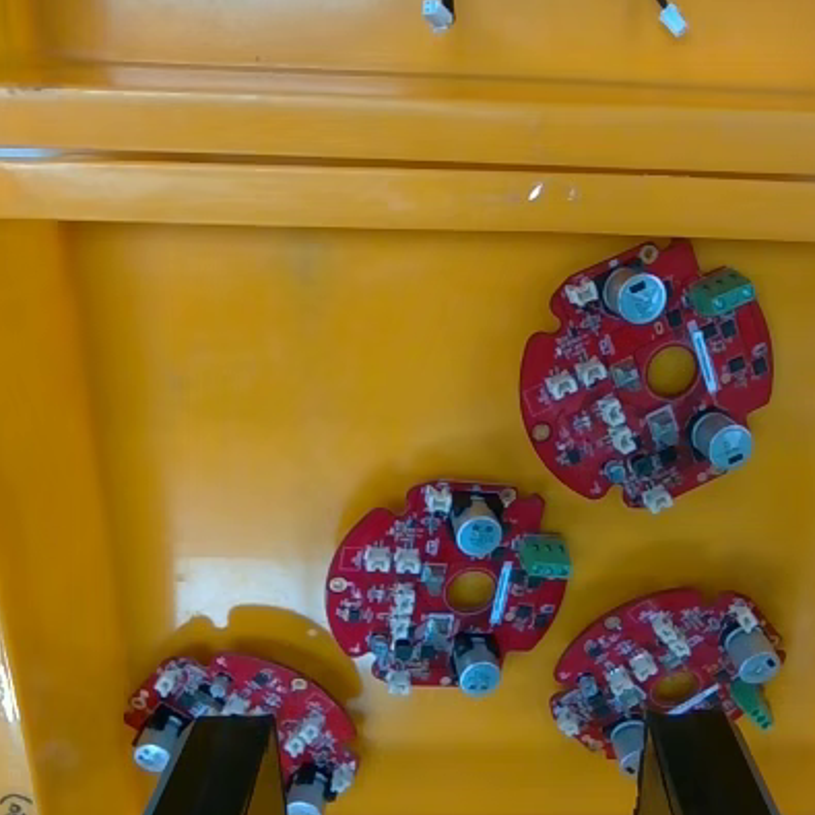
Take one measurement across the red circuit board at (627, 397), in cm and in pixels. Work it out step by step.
Real size ≈ 8.8 cm
Endpoints: (568, 486), (712, 270)
Size in the image = √((712 - 568)² + (486 - 270)²) = 260 px
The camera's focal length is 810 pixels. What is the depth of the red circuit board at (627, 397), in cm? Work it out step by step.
Depth = focal length × real size / size in the image = 810 × 8.8 / 260 = 27.4 cm
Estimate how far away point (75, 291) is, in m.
0.270
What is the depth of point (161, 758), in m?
0.308
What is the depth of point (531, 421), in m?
0.273
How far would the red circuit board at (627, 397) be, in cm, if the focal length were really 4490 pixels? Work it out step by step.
Depth = focal length × real size / size in the image = 4490 × 8.8 / 260 = 152.0 cm
